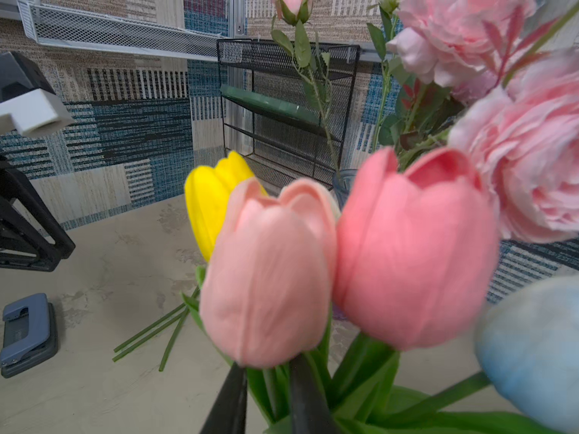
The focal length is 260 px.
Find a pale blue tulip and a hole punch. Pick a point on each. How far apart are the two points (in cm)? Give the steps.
Pale blue tulip: at (560, 357), depth ~ 6.5 cm
Hole punch: at (26, 336), depth ~ 36.0 cm
Gap across the image ~ 43.0 cm
Depth gap = 36.0 - 6.5 = 29.5 cm
Total distance = sqrt(gap across the image**2 + depth gap**2) = sqrt(43.0**2 + 29.5**2) = 52.1 cm
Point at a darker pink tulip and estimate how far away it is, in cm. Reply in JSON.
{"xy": [411, 254], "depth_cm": 5.4}
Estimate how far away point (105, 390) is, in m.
0.330
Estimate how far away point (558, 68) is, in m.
0.104
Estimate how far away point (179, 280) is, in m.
0.494
